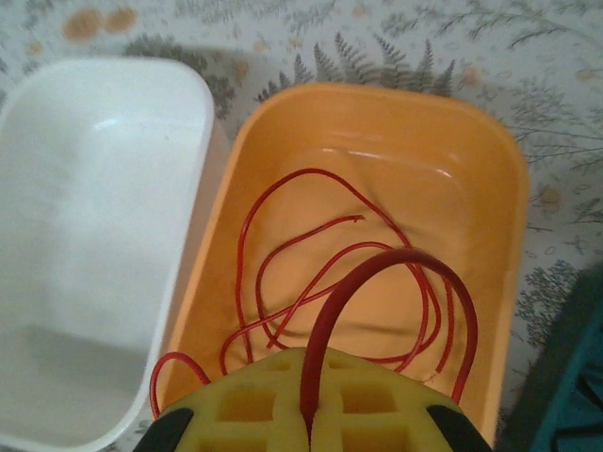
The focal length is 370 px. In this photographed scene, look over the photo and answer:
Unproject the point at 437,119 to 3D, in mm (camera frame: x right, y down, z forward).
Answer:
(77, -61, 211)

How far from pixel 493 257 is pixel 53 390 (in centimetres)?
30.5

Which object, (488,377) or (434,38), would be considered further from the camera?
(434,38)

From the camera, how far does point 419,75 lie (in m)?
0.28

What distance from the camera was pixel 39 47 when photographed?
0.36 metres

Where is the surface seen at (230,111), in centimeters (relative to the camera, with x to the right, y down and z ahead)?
(-6.1, -9.4, 30.3)

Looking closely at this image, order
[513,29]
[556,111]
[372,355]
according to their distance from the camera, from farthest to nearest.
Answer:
[513,29]
[556,111]
[372,355]

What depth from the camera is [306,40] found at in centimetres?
30.8

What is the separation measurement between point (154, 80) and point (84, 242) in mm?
140

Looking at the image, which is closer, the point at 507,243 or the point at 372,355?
the point at 507,243

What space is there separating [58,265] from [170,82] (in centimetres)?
17.0

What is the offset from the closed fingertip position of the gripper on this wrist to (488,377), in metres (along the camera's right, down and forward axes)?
(0.085, 0.035, 0.077)

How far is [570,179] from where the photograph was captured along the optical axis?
0.25m

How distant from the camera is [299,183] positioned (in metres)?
0.27

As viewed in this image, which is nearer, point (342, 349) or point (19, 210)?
point (342, 349)

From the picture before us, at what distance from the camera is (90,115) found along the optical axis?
0.30m

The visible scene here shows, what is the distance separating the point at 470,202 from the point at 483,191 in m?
0.02

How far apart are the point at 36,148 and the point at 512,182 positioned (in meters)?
0.33

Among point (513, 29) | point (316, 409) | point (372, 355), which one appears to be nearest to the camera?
point (316, 409)

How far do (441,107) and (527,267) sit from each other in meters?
0.12

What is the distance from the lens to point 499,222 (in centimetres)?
19.9

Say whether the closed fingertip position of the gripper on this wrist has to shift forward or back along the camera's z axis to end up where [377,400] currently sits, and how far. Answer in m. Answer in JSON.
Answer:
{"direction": "back", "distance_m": 0.022}

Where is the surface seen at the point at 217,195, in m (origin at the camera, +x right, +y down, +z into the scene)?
(-0.050, -0.017, 0.213)

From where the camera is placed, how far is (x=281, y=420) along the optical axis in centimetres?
6.0

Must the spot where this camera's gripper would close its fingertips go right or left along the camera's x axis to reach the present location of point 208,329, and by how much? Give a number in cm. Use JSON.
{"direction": "left", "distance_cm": 5.9}

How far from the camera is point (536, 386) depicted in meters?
0.20

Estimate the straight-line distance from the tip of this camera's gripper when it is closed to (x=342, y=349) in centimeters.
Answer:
15.6
